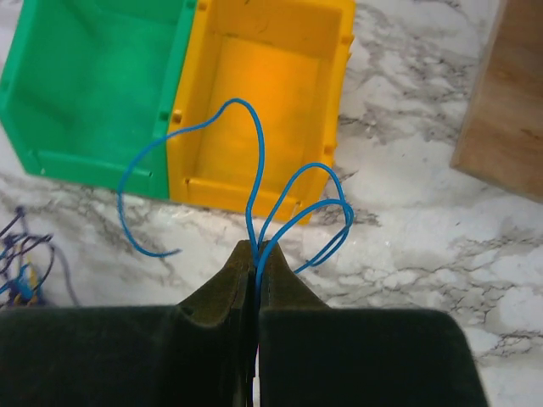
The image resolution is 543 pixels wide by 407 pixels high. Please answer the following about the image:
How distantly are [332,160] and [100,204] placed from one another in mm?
214

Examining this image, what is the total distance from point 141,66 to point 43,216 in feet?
0.55

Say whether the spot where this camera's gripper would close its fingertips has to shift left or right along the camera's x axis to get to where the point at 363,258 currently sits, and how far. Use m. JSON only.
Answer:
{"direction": "right", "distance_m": 0.093}

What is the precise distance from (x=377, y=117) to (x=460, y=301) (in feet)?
0.66

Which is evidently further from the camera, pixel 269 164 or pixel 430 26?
pixel 430 26

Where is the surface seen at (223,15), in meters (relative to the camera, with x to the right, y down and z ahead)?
(-0.044, -0.167, 0.291)

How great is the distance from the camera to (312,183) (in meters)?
0.26

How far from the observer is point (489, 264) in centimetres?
33.0

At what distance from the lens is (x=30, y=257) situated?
29.7 cm

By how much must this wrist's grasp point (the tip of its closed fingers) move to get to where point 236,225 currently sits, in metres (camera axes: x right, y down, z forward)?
(-0.029, -0.001, 0.165)

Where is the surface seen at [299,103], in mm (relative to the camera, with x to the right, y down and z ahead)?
(25, -100, 325)

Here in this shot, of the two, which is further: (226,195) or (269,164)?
(269,164)

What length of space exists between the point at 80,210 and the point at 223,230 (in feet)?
0.43

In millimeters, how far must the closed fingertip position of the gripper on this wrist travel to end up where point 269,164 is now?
179

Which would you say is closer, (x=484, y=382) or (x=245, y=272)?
(x=245, y=272)

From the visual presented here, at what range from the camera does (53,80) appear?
26.9 cm

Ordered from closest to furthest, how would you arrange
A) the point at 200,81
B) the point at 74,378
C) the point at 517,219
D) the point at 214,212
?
the point at 74,378 < the point at 200,81 < the point at 214,212 < the point at 517,219

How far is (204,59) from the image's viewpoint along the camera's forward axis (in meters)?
0.26

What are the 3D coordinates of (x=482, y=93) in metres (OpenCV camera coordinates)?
(0.210, -0.112, 0.331)

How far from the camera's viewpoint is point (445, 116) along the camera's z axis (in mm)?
340

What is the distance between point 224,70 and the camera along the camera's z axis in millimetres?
322

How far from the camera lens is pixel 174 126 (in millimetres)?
237

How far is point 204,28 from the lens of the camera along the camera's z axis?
246mm

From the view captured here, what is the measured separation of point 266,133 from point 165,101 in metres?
0.11

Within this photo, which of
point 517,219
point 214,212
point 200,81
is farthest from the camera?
point 517,219

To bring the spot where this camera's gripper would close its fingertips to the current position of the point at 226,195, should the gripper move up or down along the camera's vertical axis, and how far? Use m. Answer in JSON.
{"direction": "up", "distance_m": 0.028}

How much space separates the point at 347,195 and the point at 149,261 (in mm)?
196
